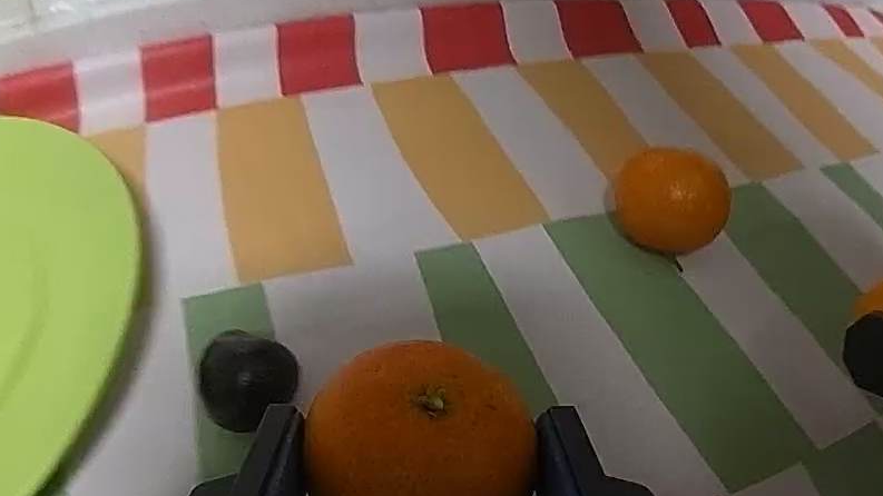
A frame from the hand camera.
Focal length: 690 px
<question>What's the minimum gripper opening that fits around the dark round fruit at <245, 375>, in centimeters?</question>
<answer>2.6 centimeters</answer>
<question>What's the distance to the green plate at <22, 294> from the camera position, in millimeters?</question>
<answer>202 millimeters</answer>
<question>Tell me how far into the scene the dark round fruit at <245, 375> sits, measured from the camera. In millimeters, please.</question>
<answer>169 millimeters</answer>
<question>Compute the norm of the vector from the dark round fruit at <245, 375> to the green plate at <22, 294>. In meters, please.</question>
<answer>0.096 meters</answer>
